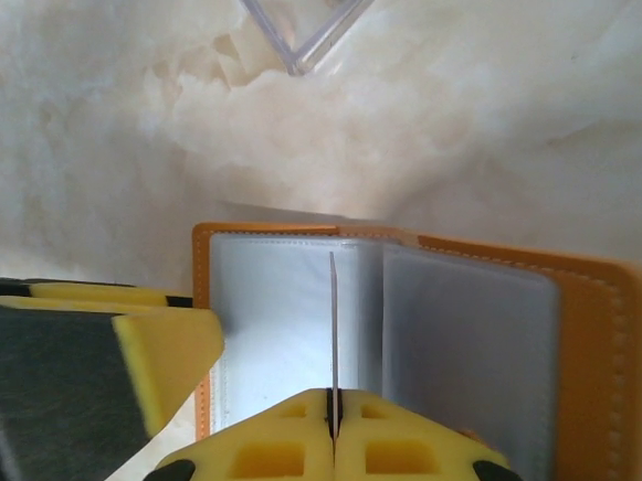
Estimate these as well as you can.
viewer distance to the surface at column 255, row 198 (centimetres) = 16.4
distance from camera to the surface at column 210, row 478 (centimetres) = 5.9
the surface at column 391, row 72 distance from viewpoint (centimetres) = 13.1
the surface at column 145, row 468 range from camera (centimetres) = 21.5
